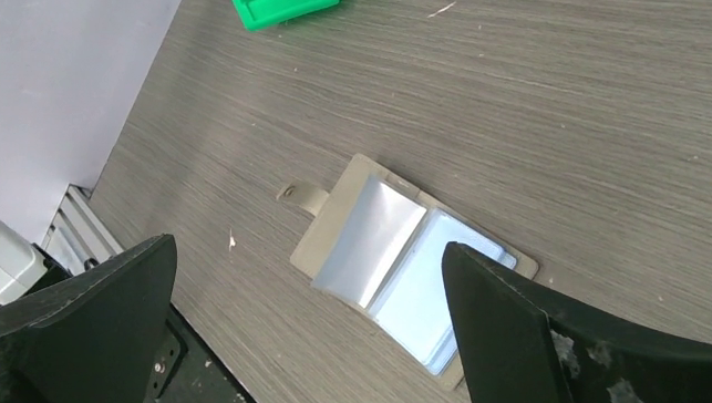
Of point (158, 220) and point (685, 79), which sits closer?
point (685, 79)

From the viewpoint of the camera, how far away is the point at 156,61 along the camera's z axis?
0.657 meters

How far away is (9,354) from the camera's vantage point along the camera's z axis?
0.219 feet

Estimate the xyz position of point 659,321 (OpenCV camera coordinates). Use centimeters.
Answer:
(16.6, 6.6, 27.7)

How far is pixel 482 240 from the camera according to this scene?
1.067 feet

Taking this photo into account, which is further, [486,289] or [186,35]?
[186,35]

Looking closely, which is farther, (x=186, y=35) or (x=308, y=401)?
(x=186, y=35)

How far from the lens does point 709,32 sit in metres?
0.297

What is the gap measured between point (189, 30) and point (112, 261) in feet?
1.943

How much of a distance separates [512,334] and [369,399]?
28.6 cm

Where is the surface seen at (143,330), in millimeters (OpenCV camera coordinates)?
(-56, 34, 121)

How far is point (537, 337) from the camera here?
9.1 centimetres

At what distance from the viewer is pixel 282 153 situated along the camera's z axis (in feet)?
1.548

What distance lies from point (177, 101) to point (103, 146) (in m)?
0.218

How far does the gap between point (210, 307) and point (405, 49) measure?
1.023 feet

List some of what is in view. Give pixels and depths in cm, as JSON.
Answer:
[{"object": "card holder", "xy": [406, 267], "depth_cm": 35.3}]

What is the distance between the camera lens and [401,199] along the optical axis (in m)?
0.363

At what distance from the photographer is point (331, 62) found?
46.3cm
